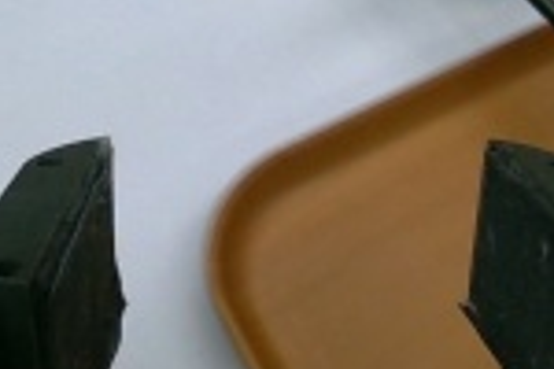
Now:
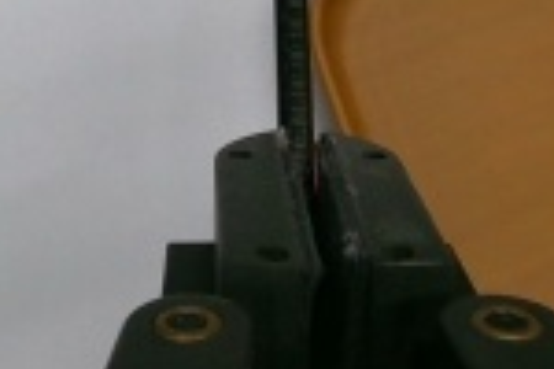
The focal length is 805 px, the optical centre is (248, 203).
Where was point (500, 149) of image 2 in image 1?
[425, 360]
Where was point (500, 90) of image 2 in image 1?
[412, 300]
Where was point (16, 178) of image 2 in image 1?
out of view
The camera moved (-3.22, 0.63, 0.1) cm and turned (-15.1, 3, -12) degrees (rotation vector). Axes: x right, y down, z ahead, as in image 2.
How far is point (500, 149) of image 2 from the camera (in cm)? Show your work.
In image 1: (425, 360)
Lens distortion: small
Corrected for the turn = (425, 360) rotated by (15.1, -3, 12) degrees = (365, 175)
Shift in x = 365 - 500 = -135 px
Pixels from centre = 365 - 248 = 117 px
Depth = (focal length * move right - pixels from centre * move ahead) / shift = (805 * (-3.22) - 117 * 0.1) / (-135) = (-2592.1 - 11.7) / (-135) = -2603.8 / (-135) = 19.3 cm
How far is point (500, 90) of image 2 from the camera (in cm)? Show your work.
In image 1: (412, 300)
Lens distortion: small
Corrected for the turn = (412, 300) rotated by (15.1, -3, 12) degrees = (367, 116)
Shift in x = 367 - 500 = -133 px
Pixels from centre = 367 - 248 = 119 px
Depth = (focal length * move right - pixels from centre * move ahead) / shift = (805 * (-3.22) - 119 * 0.1) / (-133) = (-2592.1 - 11.9) / (-133) = -2604 / (-133) = 19.6 cm
